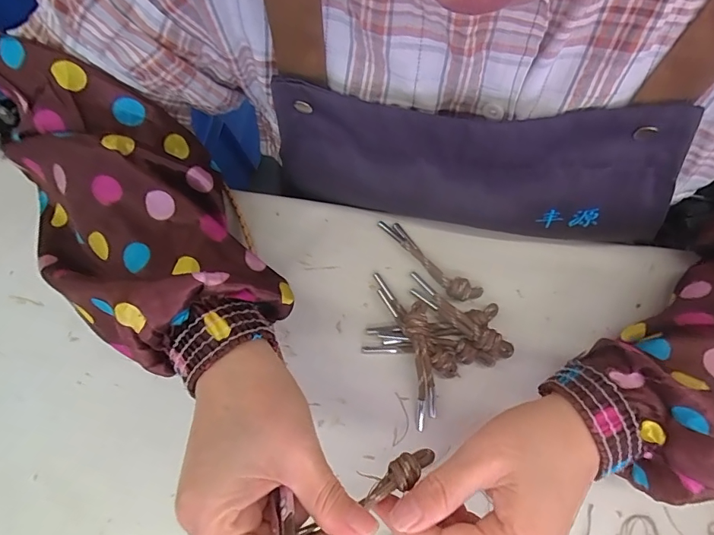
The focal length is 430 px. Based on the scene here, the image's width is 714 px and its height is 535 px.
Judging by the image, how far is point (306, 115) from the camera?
0.905ft

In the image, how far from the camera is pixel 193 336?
225 millimetres

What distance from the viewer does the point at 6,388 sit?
33.0 cm

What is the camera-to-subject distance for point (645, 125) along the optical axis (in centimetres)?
22.2

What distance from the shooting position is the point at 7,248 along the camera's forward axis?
344mm

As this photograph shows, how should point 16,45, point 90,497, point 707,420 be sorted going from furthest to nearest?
point 90,497, point 16,45, point 707,420

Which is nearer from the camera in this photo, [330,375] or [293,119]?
[293,119]

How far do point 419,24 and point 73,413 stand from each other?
337 mm

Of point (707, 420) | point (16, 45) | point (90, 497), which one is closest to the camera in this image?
point (707, 420)

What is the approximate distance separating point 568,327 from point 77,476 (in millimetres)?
356

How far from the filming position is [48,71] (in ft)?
0.845

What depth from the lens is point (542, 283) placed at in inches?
12.27

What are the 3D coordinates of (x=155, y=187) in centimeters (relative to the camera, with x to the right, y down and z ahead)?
(-11.1, -4.5, 25.1)

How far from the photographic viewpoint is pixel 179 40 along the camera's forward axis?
0.257 m

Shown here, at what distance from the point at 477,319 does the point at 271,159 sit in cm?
21.0

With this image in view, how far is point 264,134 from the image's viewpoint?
1.156 ft

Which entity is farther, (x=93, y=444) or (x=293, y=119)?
(x=93, y=444)

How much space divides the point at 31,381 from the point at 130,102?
0.700ft

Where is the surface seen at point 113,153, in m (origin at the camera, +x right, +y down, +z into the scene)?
(-0.133, -0.063, 0.249)

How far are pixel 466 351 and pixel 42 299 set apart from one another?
30.8 centimetres

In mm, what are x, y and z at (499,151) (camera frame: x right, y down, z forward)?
(84, -68, 248)

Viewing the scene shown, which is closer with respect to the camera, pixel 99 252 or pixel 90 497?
pixel 99 252

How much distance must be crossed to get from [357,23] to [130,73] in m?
0.140
